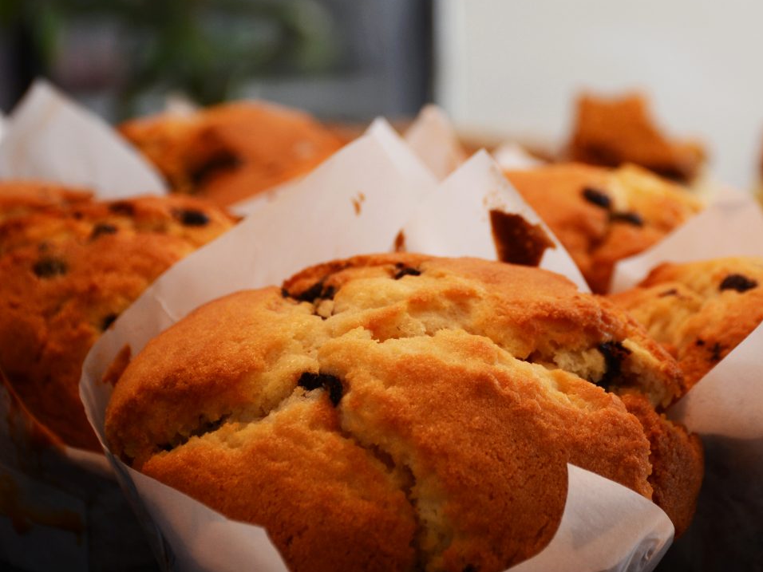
Query: I'd like to know the distance between the blurred muffin in background at [231, 147] and the white paper muffin wrapper at [244, 564].
(A) 2.0 inches
(B) 4.4 inches
(C) 9.4 inches
Result: C
Query: Tell me the distance from the viewpoint to the white paper muffin wrapper at [244, 564].
(A) 14.4 inches
(B) 9.8 inches
Result: A
